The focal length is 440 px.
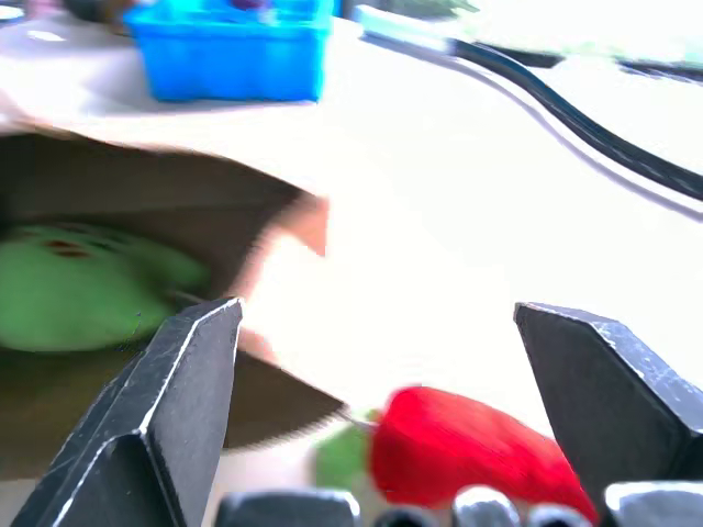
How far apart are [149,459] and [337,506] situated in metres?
0.026

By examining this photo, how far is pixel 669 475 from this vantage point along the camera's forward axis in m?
0.060

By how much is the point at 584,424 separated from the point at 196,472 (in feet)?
0.224

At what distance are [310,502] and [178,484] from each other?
0.021 meters

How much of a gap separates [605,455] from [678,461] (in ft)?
0.045

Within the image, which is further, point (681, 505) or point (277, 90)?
point (277, 90)

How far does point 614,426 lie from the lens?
0.227ft

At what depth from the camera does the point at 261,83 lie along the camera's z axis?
376 millimetres

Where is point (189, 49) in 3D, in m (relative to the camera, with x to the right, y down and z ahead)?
(-0.126, -0.172, 0.346)

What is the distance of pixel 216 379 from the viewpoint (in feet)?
0.271

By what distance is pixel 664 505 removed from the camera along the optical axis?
0.052 m

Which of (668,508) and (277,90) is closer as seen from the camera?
(668,508)

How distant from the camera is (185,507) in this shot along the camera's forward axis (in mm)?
65

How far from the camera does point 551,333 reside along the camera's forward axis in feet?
0.292

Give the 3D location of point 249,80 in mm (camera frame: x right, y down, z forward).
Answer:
(-83, -158, 372)

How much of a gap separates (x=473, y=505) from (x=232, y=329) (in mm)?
59

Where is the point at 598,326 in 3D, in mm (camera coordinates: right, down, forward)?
(45, 11, 75)

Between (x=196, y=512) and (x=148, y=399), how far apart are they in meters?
0.023

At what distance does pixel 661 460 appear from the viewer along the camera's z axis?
6.1cm

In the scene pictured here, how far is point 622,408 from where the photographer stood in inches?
2.65
